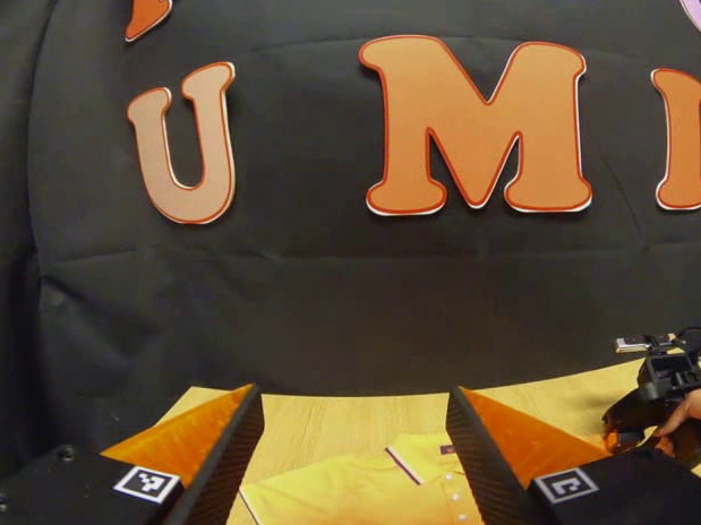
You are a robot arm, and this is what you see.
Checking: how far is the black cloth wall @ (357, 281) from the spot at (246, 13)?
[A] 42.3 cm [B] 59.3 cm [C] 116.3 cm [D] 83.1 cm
B
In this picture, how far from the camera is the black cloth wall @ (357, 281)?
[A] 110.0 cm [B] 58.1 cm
B
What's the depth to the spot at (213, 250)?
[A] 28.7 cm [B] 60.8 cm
B
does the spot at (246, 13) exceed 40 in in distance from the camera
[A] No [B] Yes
A
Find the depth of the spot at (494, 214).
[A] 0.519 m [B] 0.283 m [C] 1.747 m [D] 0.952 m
A
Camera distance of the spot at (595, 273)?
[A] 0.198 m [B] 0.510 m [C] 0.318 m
B
